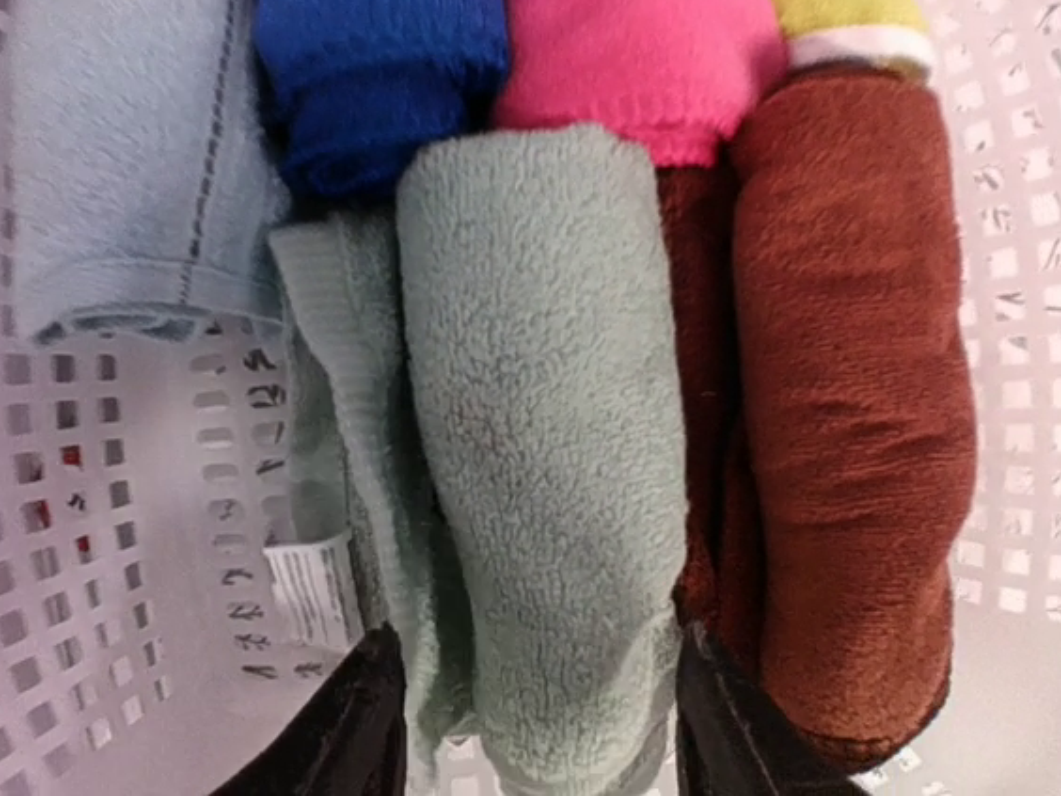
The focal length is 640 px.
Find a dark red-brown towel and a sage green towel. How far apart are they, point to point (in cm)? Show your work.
Dark red-brown towel: at (856, 401), depth ≈ 11.0 cm
Sage green towel: at (531, 239), depth ≈ 10.3 cm
Gap across the image ≈ 6.7 cm
Depth gap = 11.0 - 10.3 = 0.7 cm
Straight-line distance = √(gap across the image² + depth gap²) = √(6.7² + 0.7²) = 6.7 cm
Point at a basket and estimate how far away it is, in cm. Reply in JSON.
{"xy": [121, 659], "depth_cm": 11.7}
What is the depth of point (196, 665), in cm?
14.1
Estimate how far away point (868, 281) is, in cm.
11.0
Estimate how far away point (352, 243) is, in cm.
11.9
